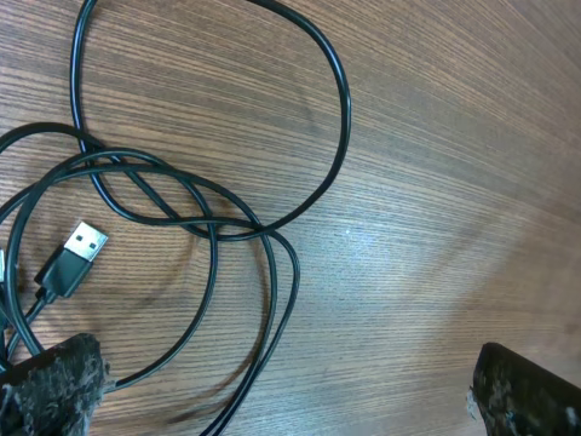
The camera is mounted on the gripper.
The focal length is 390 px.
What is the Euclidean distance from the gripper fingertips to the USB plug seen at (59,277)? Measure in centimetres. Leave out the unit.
11.1
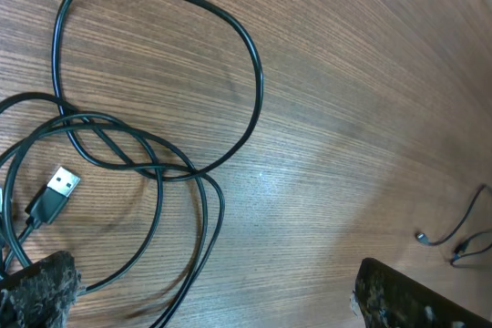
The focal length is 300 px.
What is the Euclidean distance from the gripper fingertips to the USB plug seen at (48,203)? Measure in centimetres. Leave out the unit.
11.0
